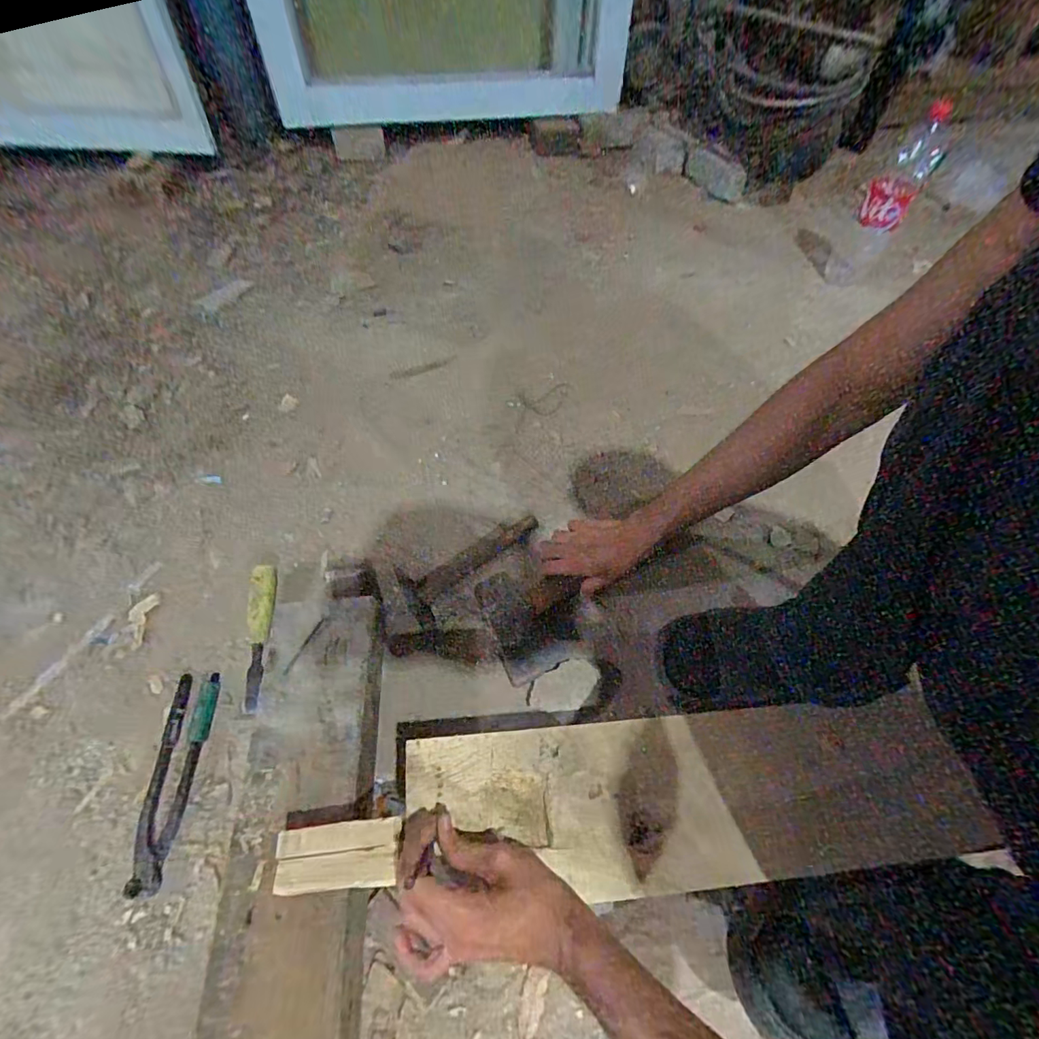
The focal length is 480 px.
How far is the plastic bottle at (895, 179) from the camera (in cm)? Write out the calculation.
Edge pixels: (952, 100), (832, 282)
Real size ≈ 45.1 cm
Size in the image = √((952 − 832)² + (282 − 100)²) = 218 px
Depth = focal length × real size ÷ size in the image = 480 × 45.1 ÷ 218 = 99.3 cm
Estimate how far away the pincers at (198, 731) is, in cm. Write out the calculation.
Edge pixels: (204, 678), (142, 897)
Real size ≈ 25.1 cm
Size in the image = √((204 − 142)² + (897 − 678)²) = 228 px
Depth = focal length × real size ÷ size in the image = 480 × 25.1 ÷ 228 = 52.8 cm
